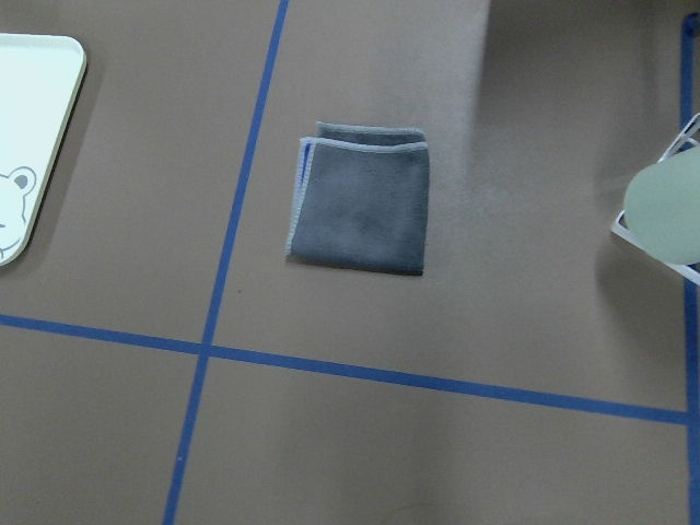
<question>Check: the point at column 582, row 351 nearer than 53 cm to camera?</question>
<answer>Yes</answer>
